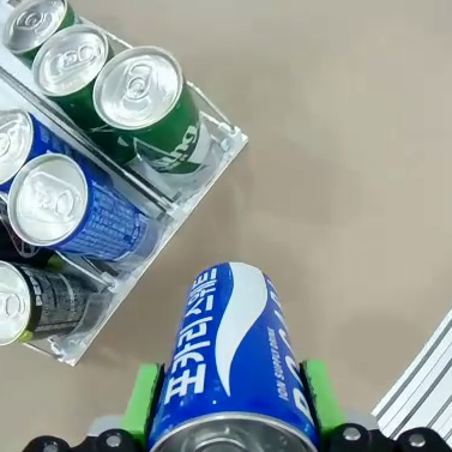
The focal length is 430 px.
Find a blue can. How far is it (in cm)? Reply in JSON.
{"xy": [66, 206], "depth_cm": 22.1}
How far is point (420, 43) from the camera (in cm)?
35.5
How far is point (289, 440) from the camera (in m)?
0.100
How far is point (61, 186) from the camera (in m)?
0.222
